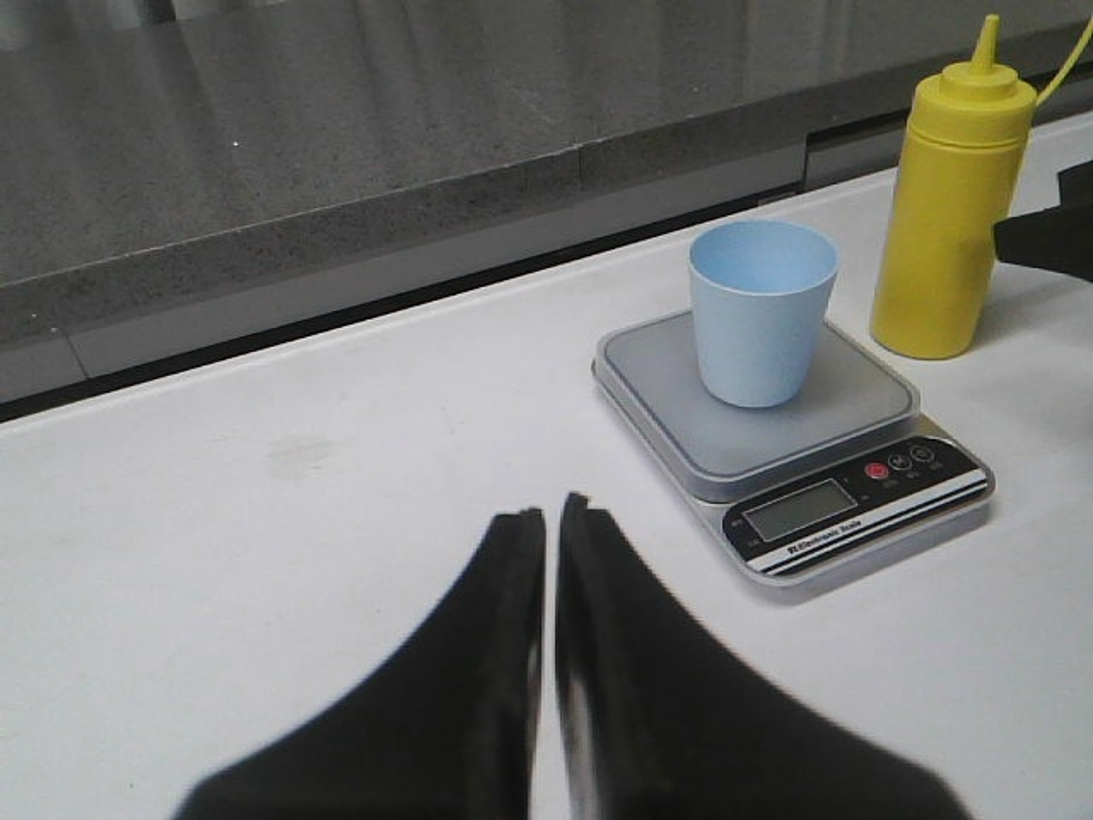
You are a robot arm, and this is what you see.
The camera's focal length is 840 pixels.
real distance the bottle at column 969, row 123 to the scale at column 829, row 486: 7.9in
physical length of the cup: 4.0in
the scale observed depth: 17.1in
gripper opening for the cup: 2.5in
